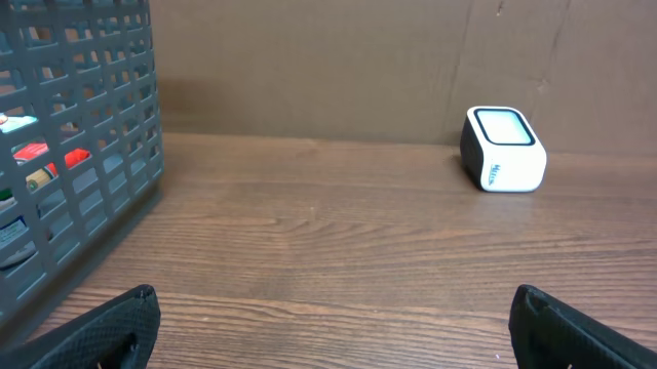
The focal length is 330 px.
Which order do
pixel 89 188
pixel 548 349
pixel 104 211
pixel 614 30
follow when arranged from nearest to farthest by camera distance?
pixel 548 349 < pixel 89 188 < pixel 104 211 < pixel 614 30

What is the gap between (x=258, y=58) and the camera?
1.864 feet

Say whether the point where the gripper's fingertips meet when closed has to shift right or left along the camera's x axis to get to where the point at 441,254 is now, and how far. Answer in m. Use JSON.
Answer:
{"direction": "right", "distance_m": 0.120}

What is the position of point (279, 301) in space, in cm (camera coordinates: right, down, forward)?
(-4.5, 10.4, 29.7)

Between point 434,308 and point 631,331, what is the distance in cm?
16.4

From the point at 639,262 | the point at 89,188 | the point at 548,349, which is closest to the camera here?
the point at 548,349

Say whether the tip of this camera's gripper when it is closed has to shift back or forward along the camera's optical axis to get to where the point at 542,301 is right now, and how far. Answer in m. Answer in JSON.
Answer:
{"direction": "back", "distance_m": 0.020}

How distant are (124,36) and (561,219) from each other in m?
0.528

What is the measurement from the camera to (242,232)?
1.241 feet

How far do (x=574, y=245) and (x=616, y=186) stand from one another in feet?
0.666

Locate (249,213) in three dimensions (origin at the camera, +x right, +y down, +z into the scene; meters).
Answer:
(-0.098, 0.034, 0.410)

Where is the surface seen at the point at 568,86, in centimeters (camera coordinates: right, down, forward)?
(39.6, -16.5, 54.8)

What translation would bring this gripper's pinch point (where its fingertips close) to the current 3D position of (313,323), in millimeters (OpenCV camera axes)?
(-13, 82, 183)

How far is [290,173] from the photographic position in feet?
1.644

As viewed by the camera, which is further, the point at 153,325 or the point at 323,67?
the point at 323,67

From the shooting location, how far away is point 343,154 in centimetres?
56.3

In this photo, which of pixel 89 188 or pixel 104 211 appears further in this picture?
pixel 104 211

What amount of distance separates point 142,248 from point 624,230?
0.560 m

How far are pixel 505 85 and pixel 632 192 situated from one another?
242 millimetres

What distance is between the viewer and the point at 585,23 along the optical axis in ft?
1.641

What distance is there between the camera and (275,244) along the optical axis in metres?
0.363

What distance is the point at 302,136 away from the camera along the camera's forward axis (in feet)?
2.080

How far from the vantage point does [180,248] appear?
13.85 inches

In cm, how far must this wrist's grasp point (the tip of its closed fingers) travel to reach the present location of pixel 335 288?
22.6

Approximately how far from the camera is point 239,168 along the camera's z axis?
0.510m

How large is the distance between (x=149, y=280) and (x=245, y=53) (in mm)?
405

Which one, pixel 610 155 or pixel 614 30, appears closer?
pixel 614 30
